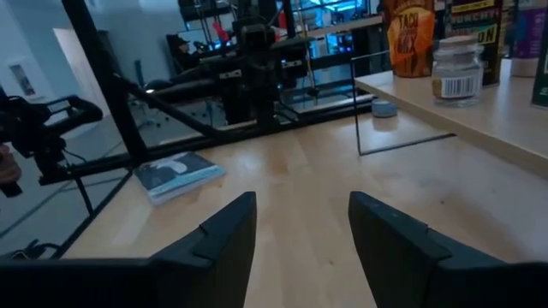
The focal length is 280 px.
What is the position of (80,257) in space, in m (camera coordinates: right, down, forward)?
(-0.298, 0.155, 0.418)

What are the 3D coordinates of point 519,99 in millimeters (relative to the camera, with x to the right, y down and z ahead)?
(222, -51, 251)

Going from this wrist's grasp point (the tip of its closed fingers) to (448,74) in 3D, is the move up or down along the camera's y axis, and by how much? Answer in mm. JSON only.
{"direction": "up", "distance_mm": 93}

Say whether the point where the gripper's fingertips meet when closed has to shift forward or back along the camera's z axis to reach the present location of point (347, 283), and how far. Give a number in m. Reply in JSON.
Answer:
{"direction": "forward", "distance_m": 0.173}

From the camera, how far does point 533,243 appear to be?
0.281m

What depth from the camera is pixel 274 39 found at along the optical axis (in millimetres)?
575

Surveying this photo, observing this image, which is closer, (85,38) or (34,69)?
(85,38)

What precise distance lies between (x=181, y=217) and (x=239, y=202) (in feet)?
1.328

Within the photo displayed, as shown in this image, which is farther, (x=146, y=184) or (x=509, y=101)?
(x=146, y=184)

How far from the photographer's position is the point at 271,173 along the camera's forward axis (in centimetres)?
54.4

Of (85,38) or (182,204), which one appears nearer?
(182,204)

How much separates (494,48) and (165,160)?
26.58 inches

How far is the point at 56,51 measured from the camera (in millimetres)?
4277

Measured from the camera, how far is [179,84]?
3.843 ft

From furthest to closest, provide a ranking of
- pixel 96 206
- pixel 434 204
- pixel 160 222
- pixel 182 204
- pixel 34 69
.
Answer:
pixel 34 69
pixel 96 206
pixel 182 204
pixel 160 222
pixel 434 204

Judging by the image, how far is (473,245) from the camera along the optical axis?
293 millimetres

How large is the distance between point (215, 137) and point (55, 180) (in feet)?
1.505

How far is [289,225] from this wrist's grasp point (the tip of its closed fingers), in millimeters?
288

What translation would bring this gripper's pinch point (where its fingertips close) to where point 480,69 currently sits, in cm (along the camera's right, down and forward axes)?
(17.3, -9.6, 13.8)

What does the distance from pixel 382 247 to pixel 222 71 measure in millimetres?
539

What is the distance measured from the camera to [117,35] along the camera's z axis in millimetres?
4307

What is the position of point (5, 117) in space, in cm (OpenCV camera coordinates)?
(-66.1, -9.2, 67.1)

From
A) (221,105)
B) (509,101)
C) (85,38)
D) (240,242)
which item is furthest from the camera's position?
(221,105)

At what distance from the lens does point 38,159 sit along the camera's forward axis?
735mm

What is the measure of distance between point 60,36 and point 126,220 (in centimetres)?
539.3

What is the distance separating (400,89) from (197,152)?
0.542 metres

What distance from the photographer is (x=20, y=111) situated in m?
0.675
